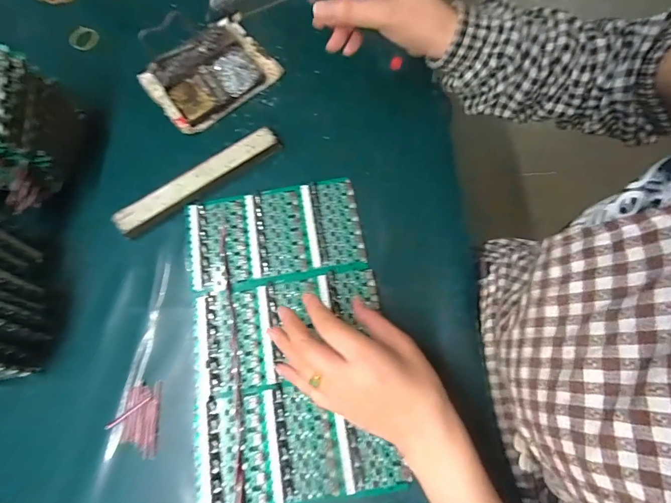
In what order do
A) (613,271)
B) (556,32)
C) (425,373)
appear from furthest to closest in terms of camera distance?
(556,32) → (425,373) → (613,271)

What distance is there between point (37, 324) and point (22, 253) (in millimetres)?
79

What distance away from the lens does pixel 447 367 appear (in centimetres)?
35.3

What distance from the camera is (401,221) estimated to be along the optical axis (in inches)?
16.37

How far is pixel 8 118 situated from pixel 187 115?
167 mm

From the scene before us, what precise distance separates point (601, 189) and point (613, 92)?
63.0 cm

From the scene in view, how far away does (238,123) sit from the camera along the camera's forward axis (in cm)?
45.9

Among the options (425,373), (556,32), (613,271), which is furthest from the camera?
(556,32)

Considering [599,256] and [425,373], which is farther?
[425,373]

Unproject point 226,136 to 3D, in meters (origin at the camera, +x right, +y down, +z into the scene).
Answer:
(-0.132, -0.139, 0.454)

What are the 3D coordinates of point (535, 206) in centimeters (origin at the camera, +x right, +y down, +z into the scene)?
(48.0, -10.9, 90.0)

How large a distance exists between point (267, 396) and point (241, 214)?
0.640 feet

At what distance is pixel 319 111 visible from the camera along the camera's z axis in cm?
45.7

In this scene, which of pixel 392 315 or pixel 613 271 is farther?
pixel 392 315

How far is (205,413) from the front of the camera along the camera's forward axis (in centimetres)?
35.0

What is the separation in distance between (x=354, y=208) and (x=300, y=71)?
0.666ft

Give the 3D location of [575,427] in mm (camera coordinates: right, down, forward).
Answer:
(136, 100, 212)

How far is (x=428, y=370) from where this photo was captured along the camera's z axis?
29.5cm

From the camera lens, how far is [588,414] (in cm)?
20.9

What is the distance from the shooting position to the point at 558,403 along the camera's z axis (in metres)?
0.223

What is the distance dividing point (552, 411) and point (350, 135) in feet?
1.114

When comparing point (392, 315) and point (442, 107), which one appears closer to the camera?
point (392, 315)

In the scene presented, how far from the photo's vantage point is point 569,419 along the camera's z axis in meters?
0.216
